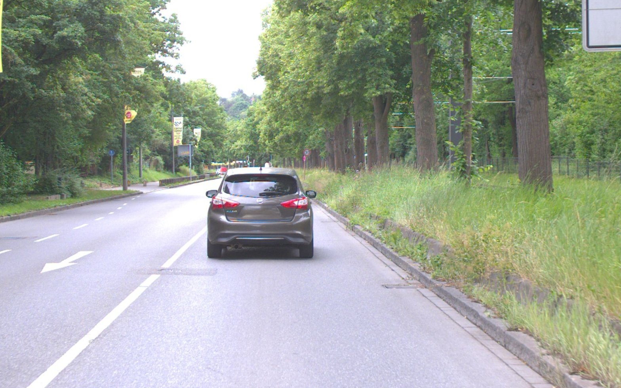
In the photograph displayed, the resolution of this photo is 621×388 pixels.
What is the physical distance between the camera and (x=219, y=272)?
63.8 feet

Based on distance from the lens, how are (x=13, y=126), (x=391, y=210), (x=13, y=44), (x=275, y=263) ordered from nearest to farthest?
(x=275, y=263) < (x=391, y=210) < (x=13, y=44) < (x=13, y=126)

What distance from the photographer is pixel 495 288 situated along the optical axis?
1494cm

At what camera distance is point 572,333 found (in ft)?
31.2

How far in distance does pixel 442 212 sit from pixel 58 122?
49.1m

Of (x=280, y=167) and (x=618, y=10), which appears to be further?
(x=280, y=167)

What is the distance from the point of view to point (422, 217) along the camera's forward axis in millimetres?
24398

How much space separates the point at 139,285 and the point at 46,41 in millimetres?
31161

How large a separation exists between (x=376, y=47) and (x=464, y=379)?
141 feet

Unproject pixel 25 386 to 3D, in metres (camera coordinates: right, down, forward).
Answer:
(-1.95, 1.31, 9.24)

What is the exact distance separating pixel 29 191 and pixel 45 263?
1296 inches

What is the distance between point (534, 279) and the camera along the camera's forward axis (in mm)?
13619

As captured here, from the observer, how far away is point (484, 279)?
14707mm

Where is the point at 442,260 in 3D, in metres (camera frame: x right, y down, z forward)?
(1.74, 0.87, 17.89)

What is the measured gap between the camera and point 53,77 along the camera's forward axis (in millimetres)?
49406

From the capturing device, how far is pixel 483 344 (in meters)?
11.7

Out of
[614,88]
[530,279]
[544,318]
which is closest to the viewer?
[544,318]

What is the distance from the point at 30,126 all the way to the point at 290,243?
40.9 meters

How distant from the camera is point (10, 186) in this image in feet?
147

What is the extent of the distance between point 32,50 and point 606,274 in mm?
36373

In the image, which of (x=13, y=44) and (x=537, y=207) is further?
(x=13, y=44)

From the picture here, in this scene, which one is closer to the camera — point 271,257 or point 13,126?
point 271,257

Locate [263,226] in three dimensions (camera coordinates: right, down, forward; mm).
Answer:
(-734, 501, 21329)
